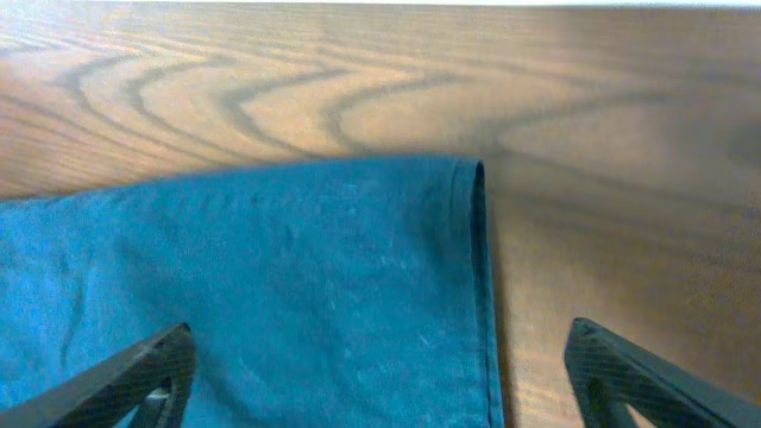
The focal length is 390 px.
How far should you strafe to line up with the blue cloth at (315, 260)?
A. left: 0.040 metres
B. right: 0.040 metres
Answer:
A. left: 0.040 metres
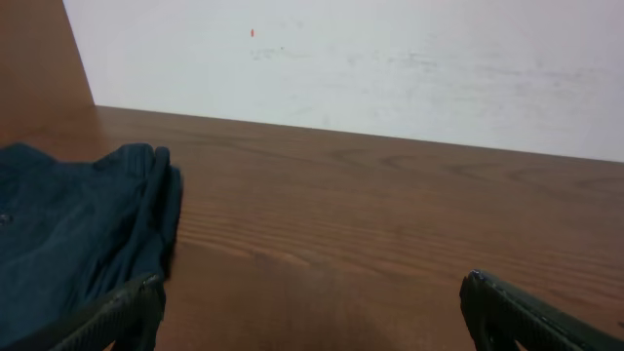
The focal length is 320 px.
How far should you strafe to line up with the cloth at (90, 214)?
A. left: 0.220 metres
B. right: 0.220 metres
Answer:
A. left: 0.220 metres
